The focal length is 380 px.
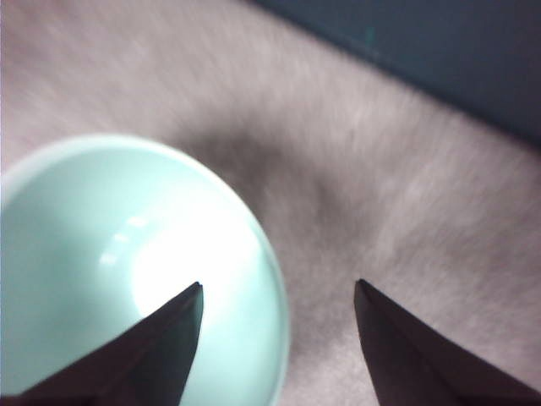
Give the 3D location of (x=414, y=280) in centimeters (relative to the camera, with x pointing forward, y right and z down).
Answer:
(16.0, 5.8, 3.3)

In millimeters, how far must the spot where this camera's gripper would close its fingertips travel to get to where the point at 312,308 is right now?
50

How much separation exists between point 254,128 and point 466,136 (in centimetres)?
9.0

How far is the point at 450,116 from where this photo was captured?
0.16 m

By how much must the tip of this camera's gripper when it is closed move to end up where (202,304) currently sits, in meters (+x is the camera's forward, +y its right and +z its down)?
(0.001, -0.025, 0.004)

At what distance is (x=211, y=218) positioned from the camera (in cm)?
17.0

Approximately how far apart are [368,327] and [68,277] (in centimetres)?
13.1

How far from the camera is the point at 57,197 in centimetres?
14.9

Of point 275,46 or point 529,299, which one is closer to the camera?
point 529,299

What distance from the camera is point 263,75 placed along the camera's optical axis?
175 millimetres

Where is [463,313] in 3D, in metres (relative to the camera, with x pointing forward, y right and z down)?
(0.156, 0.076, 0.046)

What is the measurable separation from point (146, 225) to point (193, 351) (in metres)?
0.08

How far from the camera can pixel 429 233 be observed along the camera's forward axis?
0.16 metres

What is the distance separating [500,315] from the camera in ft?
0.51

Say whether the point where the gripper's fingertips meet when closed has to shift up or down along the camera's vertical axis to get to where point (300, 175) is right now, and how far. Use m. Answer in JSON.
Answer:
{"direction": "up", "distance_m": 0.041}

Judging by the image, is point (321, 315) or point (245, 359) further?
point (321, 315)

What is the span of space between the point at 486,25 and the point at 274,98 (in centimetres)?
9.1

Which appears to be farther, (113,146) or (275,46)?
(275,46)

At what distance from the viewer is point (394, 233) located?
162 millimetres

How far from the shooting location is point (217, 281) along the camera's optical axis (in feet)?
0.56

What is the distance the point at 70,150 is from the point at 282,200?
86mm

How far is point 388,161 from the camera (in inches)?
6.43

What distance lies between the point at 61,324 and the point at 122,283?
29 mm

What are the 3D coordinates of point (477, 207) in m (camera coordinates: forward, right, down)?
(0.156, 0.082, 0.002)

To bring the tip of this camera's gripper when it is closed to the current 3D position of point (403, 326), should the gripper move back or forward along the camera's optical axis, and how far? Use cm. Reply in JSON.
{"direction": "back", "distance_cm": 3.3}
